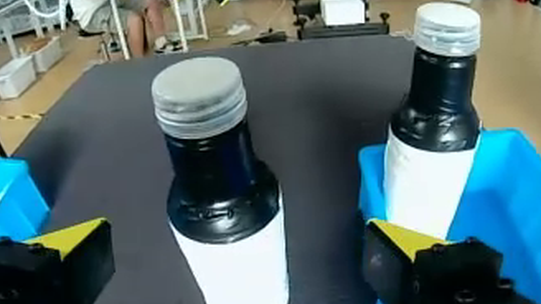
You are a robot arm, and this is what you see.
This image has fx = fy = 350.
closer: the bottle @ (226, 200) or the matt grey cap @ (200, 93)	the matt grey cap
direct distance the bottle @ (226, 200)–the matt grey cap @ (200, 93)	0.055 m
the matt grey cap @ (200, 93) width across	0.037 m
